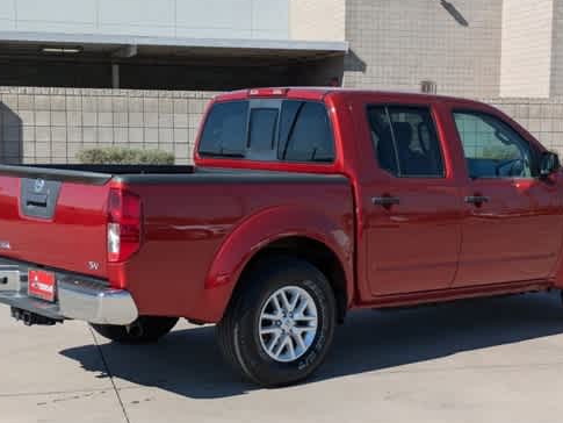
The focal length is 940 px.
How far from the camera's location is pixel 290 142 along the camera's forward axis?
6.80 metres

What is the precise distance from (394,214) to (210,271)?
1.51 m

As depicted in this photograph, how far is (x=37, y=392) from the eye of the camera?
593 centimetres

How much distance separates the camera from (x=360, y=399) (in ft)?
19.1

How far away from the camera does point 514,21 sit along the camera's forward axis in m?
26.0

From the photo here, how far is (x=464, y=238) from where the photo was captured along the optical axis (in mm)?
6926

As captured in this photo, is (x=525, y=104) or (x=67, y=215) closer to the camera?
(x=67, y=215)

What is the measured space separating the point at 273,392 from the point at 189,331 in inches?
75.6

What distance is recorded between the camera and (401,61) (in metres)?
25.7

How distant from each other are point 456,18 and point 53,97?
14229 millimetres

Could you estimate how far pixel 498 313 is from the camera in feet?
28.6

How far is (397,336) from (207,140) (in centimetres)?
224

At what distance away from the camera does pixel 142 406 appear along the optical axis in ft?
18.5

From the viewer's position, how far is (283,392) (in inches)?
235

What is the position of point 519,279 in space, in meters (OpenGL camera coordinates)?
(1.89, -0.54, -7.40)

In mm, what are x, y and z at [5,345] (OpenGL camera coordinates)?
(-2109, -1024, -7145)

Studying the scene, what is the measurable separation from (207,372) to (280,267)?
39.7 inches

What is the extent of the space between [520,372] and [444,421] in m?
1.33

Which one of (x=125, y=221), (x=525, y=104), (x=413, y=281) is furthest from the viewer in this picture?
(x=525, y=104)

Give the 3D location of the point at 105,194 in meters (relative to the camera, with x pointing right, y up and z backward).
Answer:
(-0.99, 0.09, -5.29)

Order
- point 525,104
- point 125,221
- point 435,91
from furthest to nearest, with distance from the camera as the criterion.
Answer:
point 435,91
point 525,104
point 125,221

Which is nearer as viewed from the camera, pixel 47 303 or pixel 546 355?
pixel 47 303

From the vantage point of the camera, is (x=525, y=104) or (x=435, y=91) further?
(x=435, y=91)
